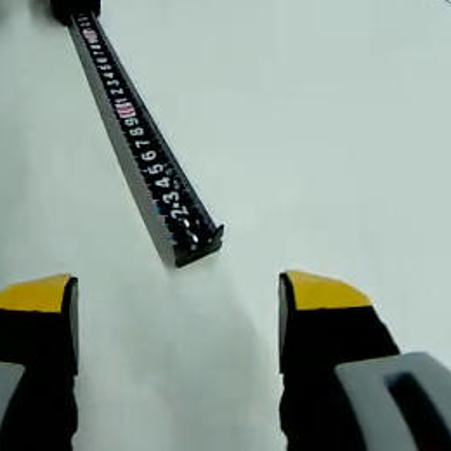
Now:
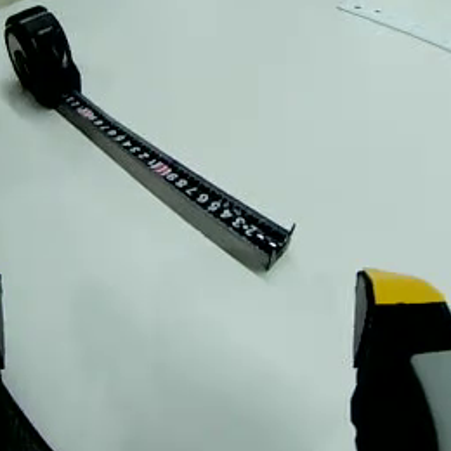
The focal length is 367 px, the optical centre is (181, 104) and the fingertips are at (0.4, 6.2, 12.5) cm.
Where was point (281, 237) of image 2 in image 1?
[207, 235]
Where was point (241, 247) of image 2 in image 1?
[160, 230]
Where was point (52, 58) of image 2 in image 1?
out of view
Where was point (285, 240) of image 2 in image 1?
[210, 239]
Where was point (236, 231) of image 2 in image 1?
[161, 208]
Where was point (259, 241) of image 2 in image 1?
[180, 230]
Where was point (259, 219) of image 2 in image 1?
[194, 202]
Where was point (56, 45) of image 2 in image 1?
out of view
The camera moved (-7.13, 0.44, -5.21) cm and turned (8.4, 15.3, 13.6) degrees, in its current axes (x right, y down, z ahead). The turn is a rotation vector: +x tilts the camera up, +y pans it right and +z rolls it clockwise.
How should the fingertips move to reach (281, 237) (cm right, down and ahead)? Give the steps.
In image 1: (207, 235)
Lens distortion: large, but it mostly cancels out here
Without the rotation = (207, 235) rotated by (-8.4, -15.3, -13.6) degrees = (147, 301)
Disparity in x = 147 - 281 = -134 px
Pixels from centre = 147 - 181 = -34 px
Depth = (focal length × move right - pixels from centre × move ahead) / disparity = (367 × (-7.13) - (-34) × (-5.21)) / (-134) = (-2616.71 - 177.14) / (-134) = -2793.85 / (-134) = 20.8 cm
Right of the camera ≈ 6.2 cm
Down from the camera ≈ 8.2 cm
Offset = (right, down, depth) - fingertips = (6.2, 8.2, 20.8) - (0.4, 6.2, 12.5) = (5.8, 2.0, 8.3) cm
Between the fingers? no
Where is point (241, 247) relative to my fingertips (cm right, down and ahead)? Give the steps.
In image 1: (160, 230)
Lens distortion: large, but it mostly cancels out here
Without the rotation = (160, 230) rotated by (-8.4, -15.3, -13.6) degrees = (95, 315)
Disparity in x = 95 - 241 = -146 px
Pixels from centre = 95 - 181 = -86 px
Depth = (focal length × move right - pixels from centre × move ahead) / disparity = (367 × (-7.13) - (-86) × (-5.21)) / (-146) = (-2616.71 - 448.06) / (-146) = -3064.77 / (-146) = 21.0 cm
Right of the camera ≈ 3.7 cm
Down from the camera ≈ 8.7 cm
Offset = (right, down, depth) - fingertips = (3.7, 8.7, 21.0) - (0.4, 6.2, 12.5) = (3.3, 2.5, 8.5) cm
Between the fingers? no
